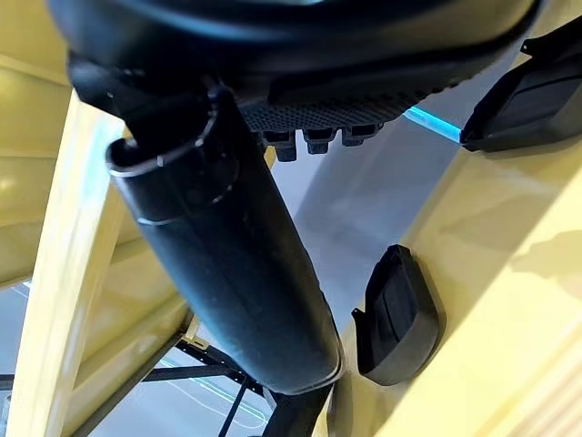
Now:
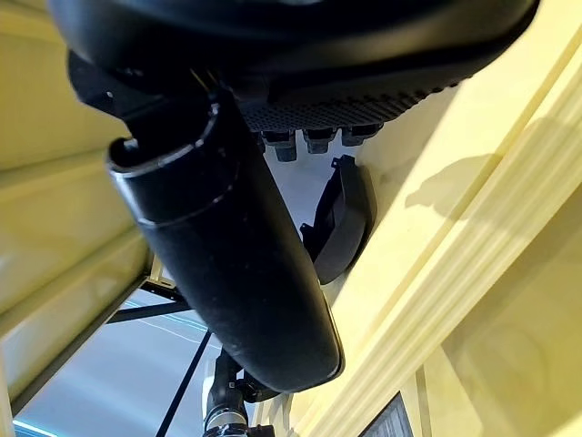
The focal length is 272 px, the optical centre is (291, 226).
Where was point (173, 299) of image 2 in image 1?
[203, 362]
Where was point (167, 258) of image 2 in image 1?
on the gripper
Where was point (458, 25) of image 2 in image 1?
on the gripper
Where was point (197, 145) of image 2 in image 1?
on the gripper
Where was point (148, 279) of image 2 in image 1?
[183, 337]
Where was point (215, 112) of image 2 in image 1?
on the gripper
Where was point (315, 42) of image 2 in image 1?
on the gripper
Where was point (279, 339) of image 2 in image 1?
on the gripper
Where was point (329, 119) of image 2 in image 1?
on the gripper
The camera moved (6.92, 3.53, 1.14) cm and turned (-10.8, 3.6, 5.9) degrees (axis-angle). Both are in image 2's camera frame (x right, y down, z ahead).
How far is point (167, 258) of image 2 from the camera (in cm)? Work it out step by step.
Match in image 1: it moves with the camera, so can't triangulate
Estimated depth ≈ 5.7 cm
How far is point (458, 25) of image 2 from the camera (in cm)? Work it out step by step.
Match in image 1: it moves with the camera, so can't triangulate
Estimated depth ≈ 4.2 cm
